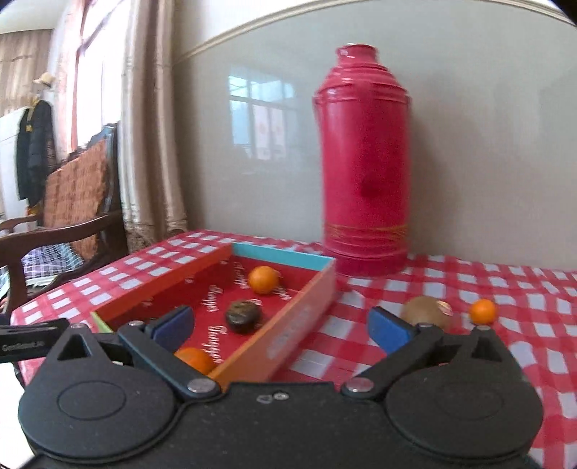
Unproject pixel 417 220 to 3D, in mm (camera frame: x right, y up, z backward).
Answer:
(265, 48, -480)

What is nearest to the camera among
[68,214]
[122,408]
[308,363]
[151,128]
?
[122,408]

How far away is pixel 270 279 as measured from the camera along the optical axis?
1.196ft

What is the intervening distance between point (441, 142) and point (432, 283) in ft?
0.859

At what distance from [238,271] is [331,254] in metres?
0.153

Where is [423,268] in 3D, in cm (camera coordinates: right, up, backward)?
(23.9, -3.9, -41.0)

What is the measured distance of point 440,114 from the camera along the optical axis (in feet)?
1.289

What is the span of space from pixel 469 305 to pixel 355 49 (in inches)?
16.32

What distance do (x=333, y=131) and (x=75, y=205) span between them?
1217 mm

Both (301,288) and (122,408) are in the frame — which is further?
(301,288)

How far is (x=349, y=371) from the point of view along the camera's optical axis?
0.229 meters

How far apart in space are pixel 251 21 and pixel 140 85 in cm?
36.2

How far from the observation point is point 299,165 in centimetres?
57.9

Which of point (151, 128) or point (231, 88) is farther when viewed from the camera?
point (151, 128)

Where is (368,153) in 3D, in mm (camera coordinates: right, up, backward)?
(118, 124, -337)

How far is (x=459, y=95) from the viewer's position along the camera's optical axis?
0.358m

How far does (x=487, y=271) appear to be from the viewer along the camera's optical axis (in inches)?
14.42

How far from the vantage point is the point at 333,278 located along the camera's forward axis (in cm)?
33.3

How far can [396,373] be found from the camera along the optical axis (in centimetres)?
6.2

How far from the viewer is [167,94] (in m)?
0.640

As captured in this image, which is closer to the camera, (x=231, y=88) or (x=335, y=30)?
(x=335, y=30)

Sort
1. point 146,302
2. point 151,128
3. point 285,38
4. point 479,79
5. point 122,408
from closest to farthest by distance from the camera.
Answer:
point 122,408
point 146,302
point 479,79
point 285,38
point 151,128

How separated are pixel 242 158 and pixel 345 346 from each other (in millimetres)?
534
